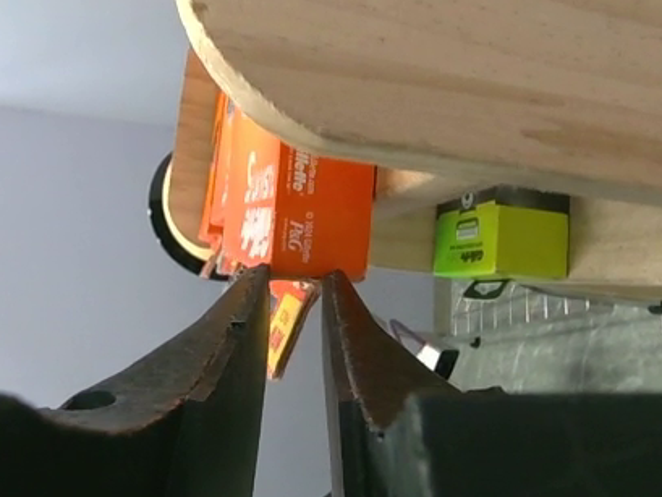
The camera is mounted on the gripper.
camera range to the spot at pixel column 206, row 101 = 18.6 in.
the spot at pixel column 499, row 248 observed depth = 16.5 in.
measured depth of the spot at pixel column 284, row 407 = 41.4 in.
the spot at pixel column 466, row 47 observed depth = 4.1 in.
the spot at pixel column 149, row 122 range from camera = 41.3 in.
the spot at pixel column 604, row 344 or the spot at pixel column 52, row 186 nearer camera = The spot at pixel column 604, row 344.
